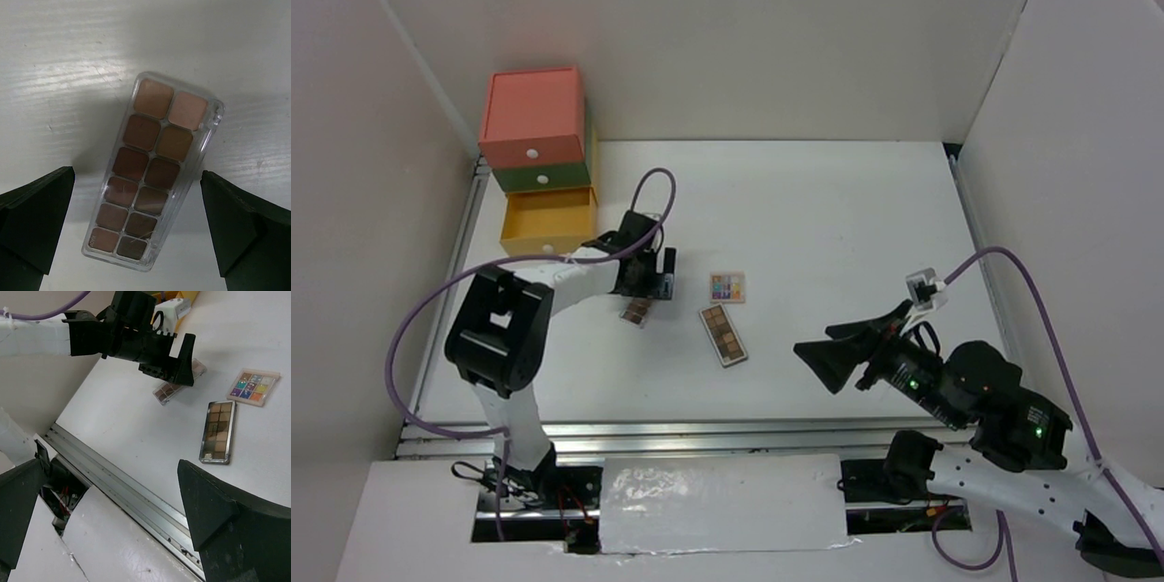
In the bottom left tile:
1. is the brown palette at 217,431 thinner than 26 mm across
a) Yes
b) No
b) No
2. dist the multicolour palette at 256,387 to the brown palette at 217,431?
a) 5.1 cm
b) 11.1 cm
b) 11.1 cm
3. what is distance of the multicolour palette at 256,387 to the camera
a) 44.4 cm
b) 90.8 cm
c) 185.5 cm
a) 44.4 cm
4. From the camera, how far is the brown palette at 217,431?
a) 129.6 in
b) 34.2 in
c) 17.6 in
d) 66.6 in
c) 17.6 in
